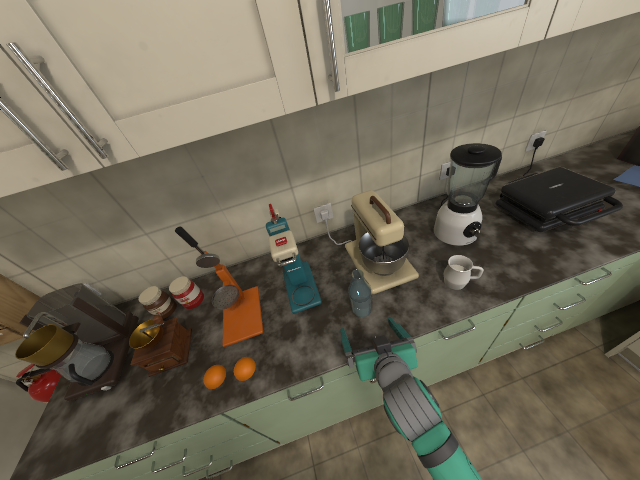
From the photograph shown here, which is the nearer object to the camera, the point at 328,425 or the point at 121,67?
the point at 121,67

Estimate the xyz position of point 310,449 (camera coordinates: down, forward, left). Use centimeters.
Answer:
(114.1, 131.8, 5.2)

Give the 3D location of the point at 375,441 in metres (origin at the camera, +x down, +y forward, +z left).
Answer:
(1.076, 1.291, -0.296)

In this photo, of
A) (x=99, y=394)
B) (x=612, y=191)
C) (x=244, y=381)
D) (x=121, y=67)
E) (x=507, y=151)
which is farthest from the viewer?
(x=507, y=151)

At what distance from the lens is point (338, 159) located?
3.216 ft

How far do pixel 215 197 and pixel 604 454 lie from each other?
2.068 m

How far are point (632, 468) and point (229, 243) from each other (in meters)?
2.042

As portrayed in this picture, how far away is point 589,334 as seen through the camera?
146.2cm

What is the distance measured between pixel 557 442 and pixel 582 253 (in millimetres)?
993

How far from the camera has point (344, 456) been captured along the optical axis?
1271mm

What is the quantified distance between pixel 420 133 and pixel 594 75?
0.842m

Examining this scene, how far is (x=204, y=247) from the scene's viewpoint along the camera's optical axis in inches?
41.93

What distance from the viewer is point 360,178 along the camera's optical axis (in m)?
1.065

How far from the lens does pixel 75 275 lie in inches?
38.55

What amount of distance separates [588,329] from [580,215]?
3.431ft

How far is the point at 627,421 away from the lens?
1.172 m

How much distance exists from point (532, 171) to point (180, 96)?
1.588m

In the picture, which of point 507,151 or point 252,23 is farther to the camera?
point 507,151

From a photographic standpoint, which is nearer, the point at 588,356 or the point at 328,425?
the point at 328,425

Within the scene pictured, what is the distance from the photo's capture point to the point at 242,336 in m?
0.868

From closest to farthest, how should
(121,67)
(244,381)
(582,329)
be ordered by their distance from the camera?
(121,67)
(244,381)
(582,329)

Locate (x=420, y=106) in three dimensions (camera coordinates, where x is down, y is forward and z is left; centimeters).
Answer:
(-51.7, 93.7, -38.9)

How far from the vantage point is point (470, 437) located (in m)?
1.234
